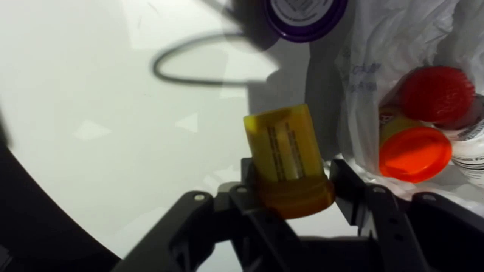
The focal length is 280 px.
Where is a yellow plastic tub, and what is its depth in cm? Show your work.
Location: (281, 147)
Endpoints: (276, 109), (301, 216)
Apparent size = √((301 - 276)² + (216 - 109)²) = 110 px
Real size ≈ 5.9 cm
Depth = focal length × real size / apparent size = 280 × 5.9 / 110 = 15.0 cm
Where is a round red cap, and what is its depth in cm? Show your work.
Location: (436, 94)
Endpoints: (430, 122), (440, 66)
Apparent size = √((440 - 430)² + (122 - 66)²) = 57 px
Real size ≈ 4.3 cm
Depth = focal length × real size / apparent size = 280 × 4.3 / 57 = 21.1 cm
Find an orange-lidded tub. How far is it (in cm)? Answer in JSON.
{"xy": [414, 154], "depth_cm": 21.0}
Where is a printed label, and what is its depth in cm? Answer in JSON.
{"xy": [468, 161], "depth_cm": 23.2}
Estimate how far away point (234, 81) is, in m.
0.241
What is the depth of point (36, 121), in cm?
27.2
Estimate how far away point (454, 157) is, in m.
0.238
